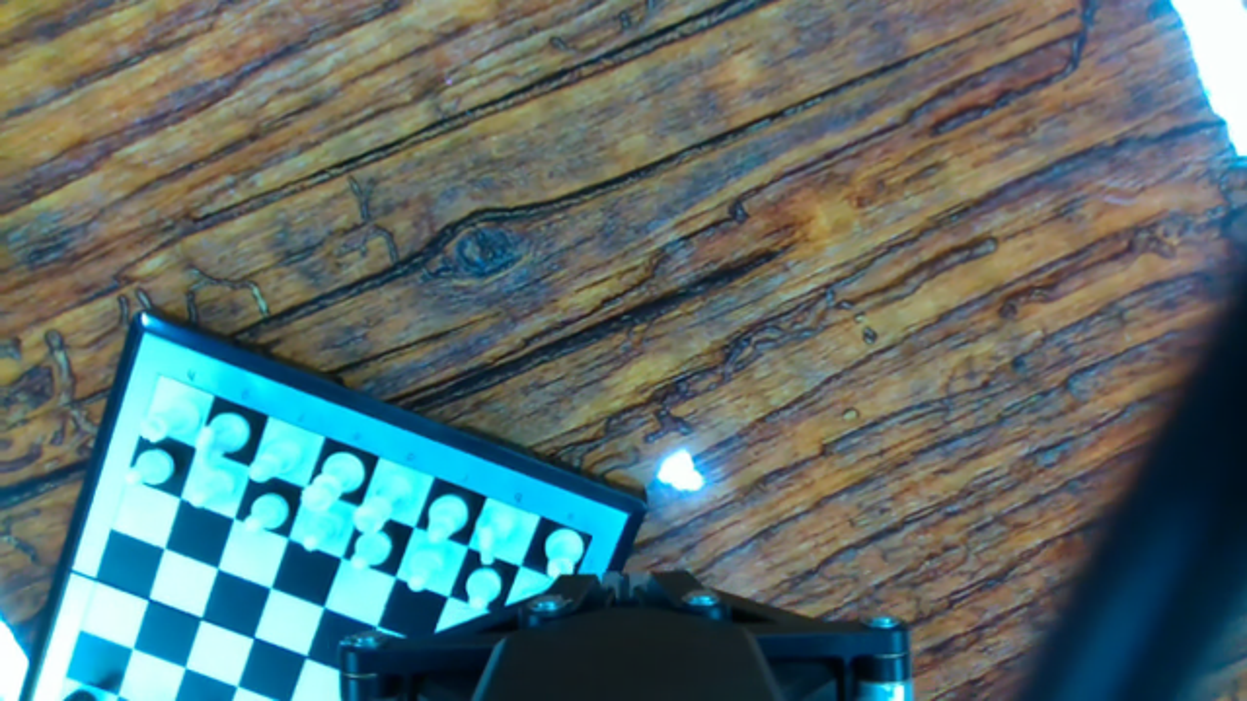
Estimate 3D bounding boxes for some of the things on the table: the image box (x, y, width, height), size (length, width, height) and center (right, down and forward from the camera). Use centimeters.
small white object: [197, 413, 52, 41], [1.5, 1.1, 4.0], [-15.2, 3.1, 34.5] cm
small white object: [187, 463, 49, 45], [1.9, 1.1, 2.8], [-16.4, 5.2, 35.4] cm
small white object: [427, 495, 43, 48], [1.3, 1.3, 3.0], [-6.9, 6.4, 35.4] cm
small white object: [244, 493, 46, 39], [1.3, 1.2, 3.3], [-13.9, 6.3, 35.3] cm
small white object: [544, 528, 41, 48], [1.4, 1.3, 3.0], [-2.3, 7.8, 35.5] cm
small white object: [405, 547, 39, 45], [1.2, 1.1, 3.3], [-8.0, 8.5, 35.6] cm

